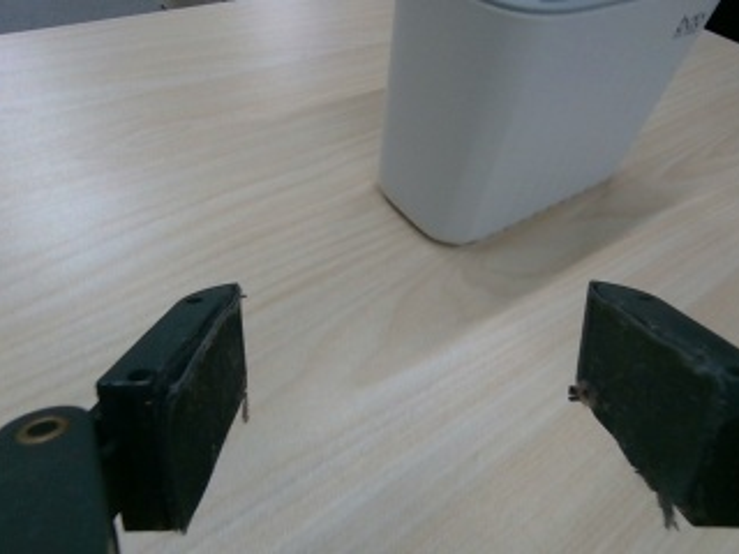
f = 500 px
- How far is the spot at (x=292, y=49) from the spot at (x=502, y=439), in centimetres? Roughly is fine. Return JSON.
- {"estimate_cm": 32}
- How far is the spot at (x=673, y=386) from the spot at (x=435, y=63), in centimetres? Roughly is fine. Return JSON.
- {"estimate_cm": 15}
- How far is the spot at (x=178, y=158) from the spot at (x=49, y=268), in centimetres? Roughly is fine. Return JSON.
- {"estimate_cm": 9}
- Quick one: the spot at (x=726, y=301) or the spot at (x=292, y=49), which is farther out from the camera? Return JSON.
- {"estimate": "spot at (x=292, y=49)"}
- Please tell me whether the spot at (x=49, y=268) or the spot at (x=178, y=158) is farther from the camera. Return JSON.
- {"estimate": "spot at (x=178, y=158)"}
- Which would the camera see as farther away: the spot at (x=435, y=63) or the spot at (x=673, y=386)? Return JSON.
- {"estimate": "spot at (x=435, y=63)"}
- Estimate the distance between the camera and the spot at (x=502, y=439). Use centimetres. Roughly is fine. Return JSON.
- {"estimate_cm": 18}
